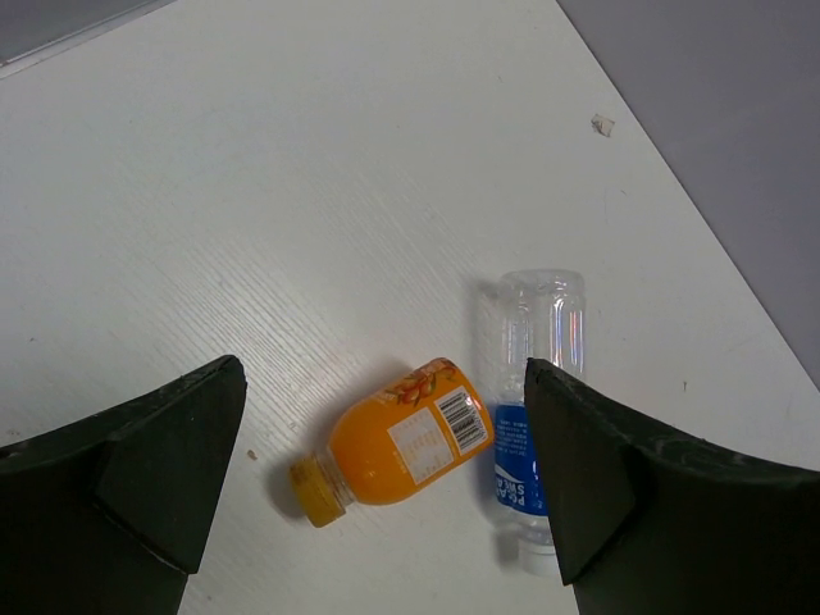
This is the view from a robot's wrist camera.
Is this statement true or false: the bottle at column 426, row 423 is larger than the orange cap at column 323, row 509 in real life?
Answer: true
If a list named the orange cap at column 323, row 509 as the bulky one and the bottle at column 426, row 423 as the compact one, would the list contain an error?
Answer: yes
